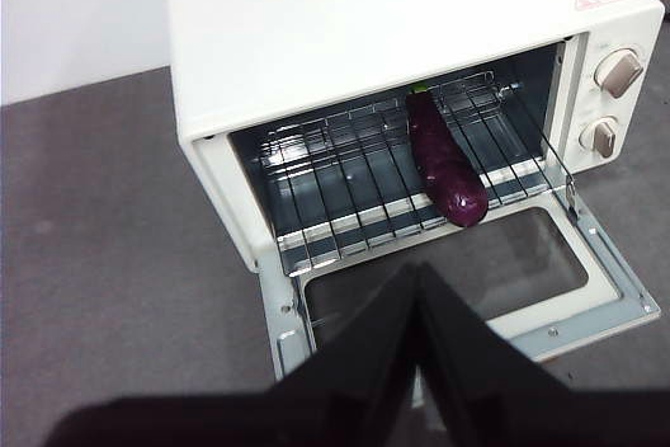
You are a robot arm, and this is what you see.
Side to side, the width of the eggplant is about 4.0 cm.
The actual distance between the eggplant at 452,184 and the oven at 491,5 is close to 13.9 cm.
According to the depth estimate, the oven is 43.7 cm from the camera.
